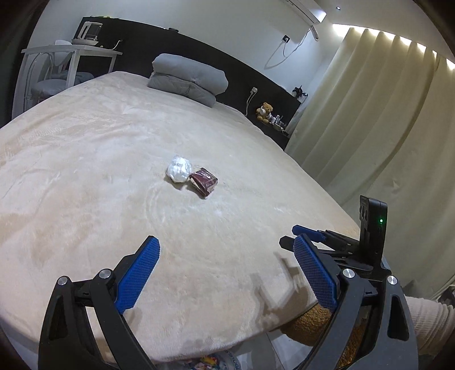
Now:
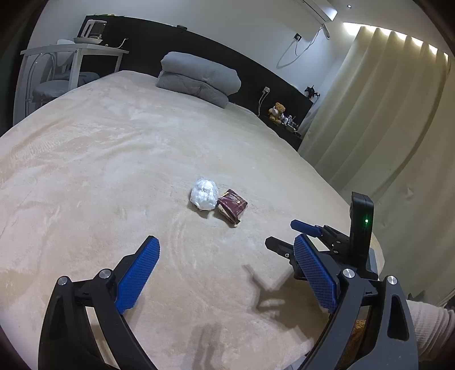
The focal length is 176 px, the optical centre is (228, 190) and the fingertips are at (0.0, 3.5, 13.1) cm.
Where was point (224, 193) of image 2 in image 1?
[196, 170]
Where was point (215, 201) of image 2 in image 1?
[187, 174]
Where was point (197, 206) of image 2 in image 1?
[171, 178]
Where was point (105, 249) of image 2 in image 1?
[93, 201]
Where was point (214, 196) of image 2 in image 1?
[186, 169]
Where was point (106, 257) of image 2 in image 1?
[92, 207]
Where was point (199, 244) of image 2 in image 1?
[170, 206]
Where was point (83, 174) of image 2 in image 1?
[80, 151]
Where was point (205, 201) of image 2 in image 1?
[178, 174]
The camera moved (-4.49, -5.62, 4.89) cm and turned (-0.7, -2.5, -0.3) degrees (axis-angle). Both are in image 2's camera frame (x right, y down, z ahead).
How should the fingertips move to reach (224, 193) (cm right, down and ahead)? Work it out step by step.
Same point in image 1: (196, 170)
Lens distortion: small
Without the rotation = (196, 170) rotated by (0.7, 2.5, 0.3) degrees = (204, 168)
Disparity in y = 168 - 193 = -25 px
Pixels from centre = 168 - 190 = -22 px
Depth = (focal length · move down - pixels from centre · move ahead) / disparity = (176 · (-5.62) - (-22) · 4.89) / (-25) = (-989.12 - (-107.58)) / (-25) = -881.54 / (-25) = 35.3 cm
Right of the camera ≈ -0.9 cm
Down from the camera ≈ 0.8 cm
Offset = (right, down, depth) - fingertips = (-0.9, 0.8, 35.3) - (0.0, 3.5, 13.1) = (-0.9, -2.7, 22.2) cm
Between the fingers? no
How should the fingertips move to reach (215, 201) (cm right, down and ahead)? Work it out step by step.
Same point in image 1: (187, 174)
Lens distortion: small
Without the rotation = (187, 174) rotated by (0.7, 2.5, 0.3) degrees = (195, 172)
Disparity in y = 172 - 201 = -29 px
Pixels from centre = 172 - 190 = -18 px
Depth = (focal length · move down - pixels from centre · move ahead) / disparity = (176 · (-5.62) - (-18) · 4.89) / (-29) = (-989.12 - (-88.02)) / (-29) = -901.1 / (-29) = 31.1 cm
Right of the camera = (x - centre x) · depth / focal length = (215 - 228) · 31.1 / 176 = -2.3 cm
Down from the camera = (y - centre y) · depth / focal length = (201 - 190) · 31.1 / 176 = 1.9 cm
Offset = (right, down, depth) - fingertips = (-2.3, 1.9, 31.1) - (0.0, 3.5, 13.1) = (-2.3, -1.6, 18.0) cm
Between the fingers? no
